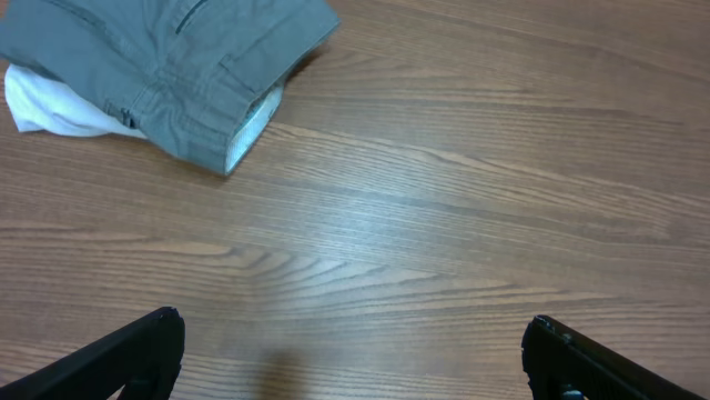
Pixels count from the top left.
> Estimate the gripper-frame move that brings the fingertips to the grey shorts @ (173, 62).
1) 0.181m right, 0.039m down, 0.307m forward
2) 0.181m left, 0.039m up, 0.307m forward
3) 0.181m right, 0.039m up, 0.307m forward
4) 0.181m left, 0.039m down, 0.307m forward
2)
